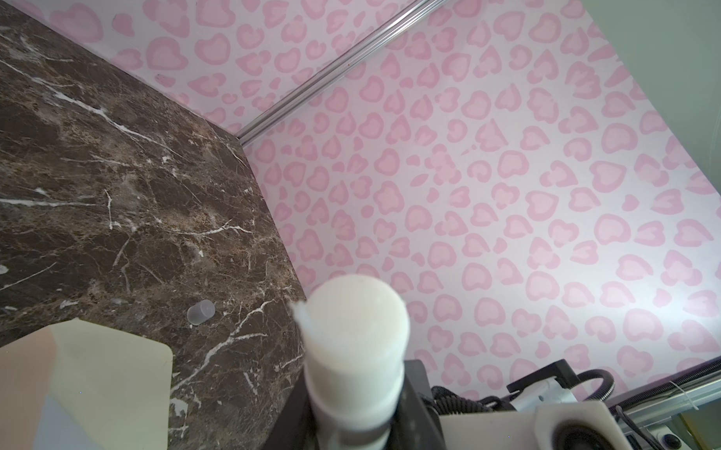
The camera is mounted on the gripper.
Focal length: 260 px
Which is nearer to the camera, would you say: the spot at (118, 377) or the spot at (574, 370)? the spot at (118, 377)
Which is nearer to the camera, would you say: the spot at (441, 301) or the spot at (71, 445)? the spot at (71, 445)
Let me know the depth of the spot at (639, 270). around 61.8 centimetres
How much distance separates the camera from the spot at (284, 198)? around 78.9 centimetres
